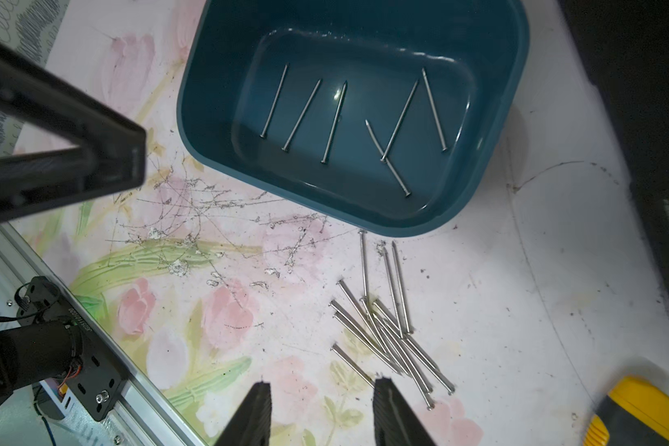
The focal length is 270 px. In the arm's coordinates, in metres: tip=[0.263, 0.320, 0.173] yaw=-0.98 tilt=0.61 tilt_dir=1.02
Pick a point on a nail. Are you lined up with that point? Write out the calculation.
Nail: pixel (286, 63)
Spot straight below the gripper: (369, 315)
Error right in the picture ≈ -0.080 m
Error up in the picture ≈ 0.228 m
Picture right, in the arm's axes = (cos(yaw), sin(yaw)) = (cos(-0.98), sin(-0.98)) = (0.557, -0.830)
Picture up, in the arm's axes = (-sin(yaw), cos(yaw)) = (0.830, 0.557)
Move = error right × picture right + error up × picture up = -0.080 × (0.557, -0.830) + 0.228 × (0.830, 0.557) = (0.145, 0.193) m
New position = tip + move = (0.263, 0.320) + (0.145, 0.193) = (0.408, 0.513) m
Distance to move = √(0.145² + 0.193²) = 0.241 m
Lined up (within 0.02 m)? 0.241 ≥ 0.02, so no
